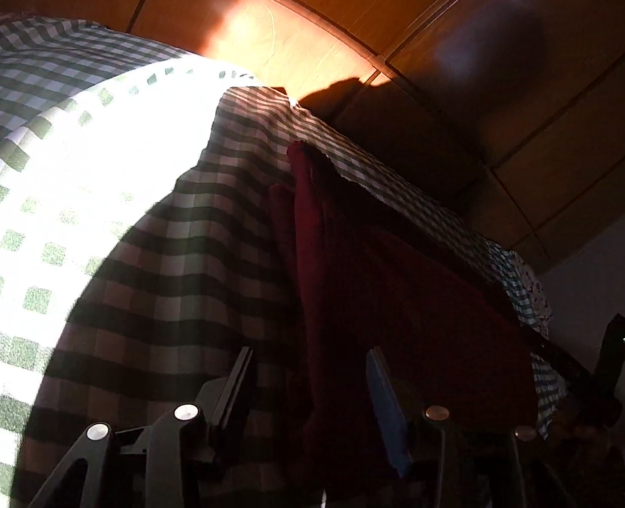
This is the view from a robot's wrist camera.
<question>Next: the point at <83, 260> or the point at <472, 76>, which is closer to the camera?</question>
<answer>The point at <83, 260></answer>
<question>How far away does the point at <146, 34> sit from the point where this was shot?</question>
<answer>37.6 cm</answer>
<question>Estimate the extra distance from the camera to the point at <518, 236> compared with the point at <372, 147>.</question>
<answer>22.1 cm</answer>
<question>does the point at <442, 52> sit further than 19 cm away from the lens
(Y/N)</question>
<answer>Y</answer>
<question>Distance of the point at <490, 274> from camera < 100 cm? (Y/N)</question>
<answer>Y</answer>
